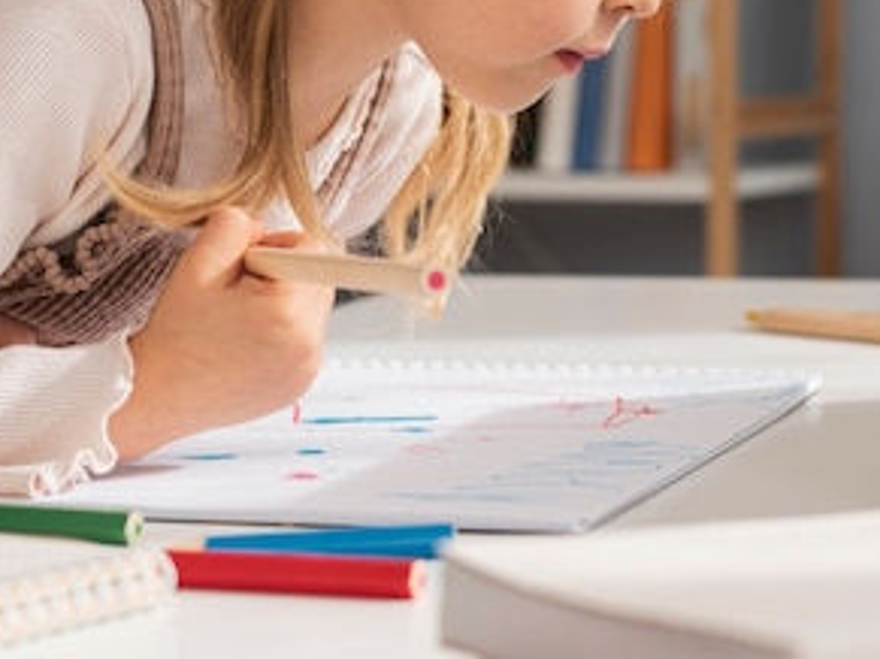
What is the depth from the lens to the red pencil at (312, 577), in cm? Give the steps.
Opposite edges: (173, 569), (424, 580)
Physical span across the view: about 5.9 cm
Span in pixels = sqrt((424 - 173)^2 + (580 - 569)^2) = 251 px
Focal length: about 2500 px
Distance = focal length * physical span / span in pixels = 2500 * 5.9 / 251 = 58.8 cm
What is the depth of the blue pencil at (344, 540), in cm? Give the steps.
Opposite edges: (203, 545), (451, 538)
Physical span across the view: about 6.2 cm
Span in pixels = sqrt((451 - 203)^2 + (545 - 538)^2) = 248 px
Distance = focal length * physical span / span in pixels = 2500 * 6.2 / 248 = 62.5 cm
